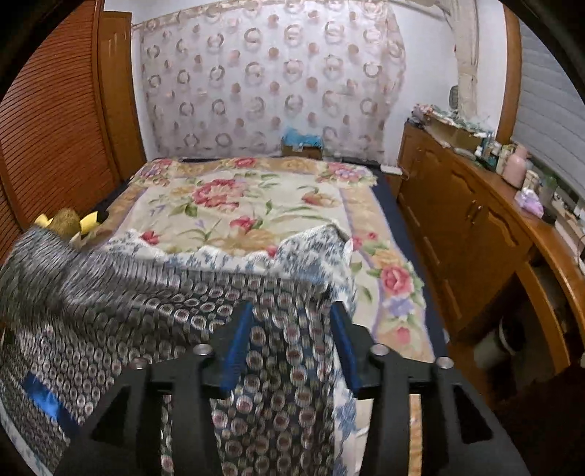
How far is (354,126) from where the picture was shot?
1.68 m

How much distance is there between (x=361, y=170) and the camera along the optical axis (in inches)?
49.77

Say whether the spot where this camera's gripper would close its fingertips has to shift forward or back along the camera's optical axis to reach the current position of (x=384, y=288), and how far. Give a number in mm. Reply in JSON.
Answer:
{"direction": "forward", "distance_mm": 508}

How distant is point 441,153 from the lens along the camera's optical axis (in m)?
1.16

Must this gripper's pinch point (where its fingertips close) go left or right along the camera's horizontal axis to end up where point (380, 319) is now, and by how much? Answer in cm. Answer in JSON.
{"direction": "right", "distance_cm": 23.3}

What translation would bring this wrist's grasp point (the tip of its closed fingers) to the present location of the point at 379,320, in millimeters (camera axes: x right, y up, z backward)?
(231, -143, -425)

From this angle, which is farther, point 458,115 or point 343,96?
point 343,96

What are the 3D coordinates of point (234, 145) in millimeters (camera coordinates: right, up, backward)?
(-506, 963, -1855)

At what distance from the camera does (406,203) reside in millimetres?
1736

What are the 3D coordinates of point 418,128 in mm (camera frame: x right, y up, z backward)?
(1006, 984, -1423)

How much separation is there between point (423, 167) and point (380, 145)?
1.678 feet

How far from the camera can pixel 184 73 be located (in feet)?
4.49

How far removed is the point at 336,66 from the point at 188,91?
127.6cm

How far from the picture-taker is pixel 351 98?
1.53 m

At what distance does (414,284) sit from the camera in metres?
0.65

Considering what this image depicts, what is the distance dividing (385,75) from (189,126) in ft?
5.83

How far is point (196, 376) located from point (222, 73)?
2.10 meters

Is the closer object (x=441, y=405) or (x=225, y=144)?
(x=441, y=405)

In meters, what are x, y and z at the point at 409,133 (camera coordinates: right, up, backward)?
(1.002, 1.013, -1.565)

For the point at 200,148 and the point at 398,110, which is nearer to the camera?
the point at 398,110

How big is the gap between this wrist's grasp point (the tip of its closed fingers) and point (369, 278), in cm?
58.8

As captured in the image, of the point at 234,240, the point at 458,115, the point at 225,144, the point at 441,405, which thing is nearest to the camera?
the point at 441,405

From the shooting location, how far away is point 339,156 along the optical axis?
1.83 metres

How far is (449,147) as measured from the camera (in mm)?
1109

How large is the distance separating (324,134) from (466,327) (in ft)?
5.80

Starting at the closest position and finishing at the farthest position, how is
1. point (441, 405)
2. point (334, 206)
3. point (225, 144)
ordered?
point (441, 405), point (334, 206), point (225, 144)

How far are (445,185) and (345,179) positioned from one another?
68.6cm
